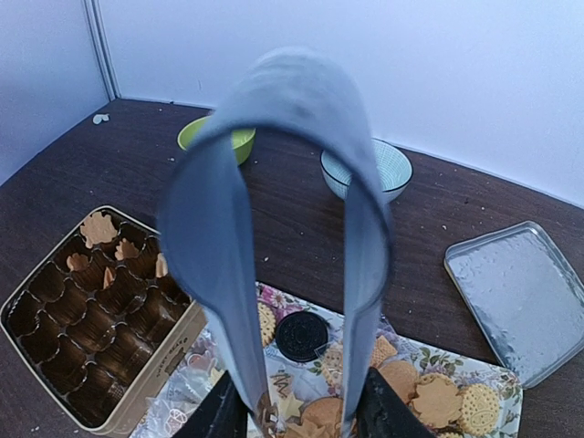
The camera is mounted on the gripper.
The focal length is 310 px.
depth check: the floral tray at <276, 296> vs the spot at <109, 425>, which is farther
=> The floral tray at <276, 296>.
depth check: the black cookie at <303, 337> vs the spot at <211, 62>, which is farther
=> The spot at <211, 62>.
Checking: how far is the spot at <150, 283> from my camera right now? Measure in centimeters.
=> About 24.1 centimeters.
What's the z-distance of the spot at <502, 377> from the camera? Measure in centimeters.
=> About 21.6 centimeters.
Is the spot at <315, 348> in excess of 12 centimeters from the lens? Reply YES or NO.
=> YES.
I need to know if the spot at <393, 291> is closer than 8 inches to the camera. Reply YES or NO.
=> NO.
